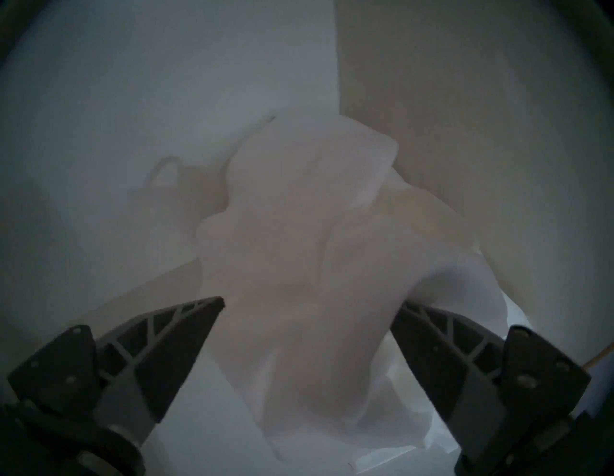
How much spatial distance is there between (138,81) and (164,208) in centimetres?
18.3

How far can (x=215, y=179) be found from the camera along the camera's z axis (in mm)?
367

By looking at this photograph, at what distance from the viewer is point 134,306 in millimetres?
384

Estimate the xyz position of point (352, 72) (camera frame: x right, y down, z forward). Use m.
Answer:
(0.074, -0.244, 0.327)

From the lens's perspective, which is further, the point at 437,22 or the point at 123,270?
the point at 123,270

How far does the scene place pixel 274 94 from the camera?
33.3 centimetres

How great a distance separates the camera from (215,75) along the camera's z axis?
0.278 meters

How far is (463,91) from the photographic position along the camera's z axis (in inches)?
8.27

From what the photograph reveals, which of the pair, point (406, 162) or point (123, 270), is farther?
point (123, 270)

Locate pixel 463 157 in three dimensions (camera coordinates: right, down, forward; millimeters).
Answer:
(184, -89, 247)

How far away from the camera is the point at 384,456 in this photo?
0.207 m

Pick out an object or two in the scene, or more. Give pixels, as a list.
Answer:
- white cloth (316,249)

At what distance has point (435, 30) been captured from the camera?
196 mm

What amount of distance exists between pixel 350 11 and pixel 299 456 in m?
0.552

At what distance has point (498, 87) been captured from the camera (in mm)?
176

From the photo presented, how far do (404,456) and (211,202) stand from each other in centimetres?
44.0

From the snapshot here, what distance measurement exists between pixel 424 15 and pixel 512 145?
6.41 inches

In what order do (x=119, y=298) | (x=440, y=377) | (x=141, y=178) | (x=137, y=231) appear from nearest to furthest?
1. (x=440, y=377)
2. (x=141, y=178)
3. (x=137, y=231)
4. (x=119, y=298)
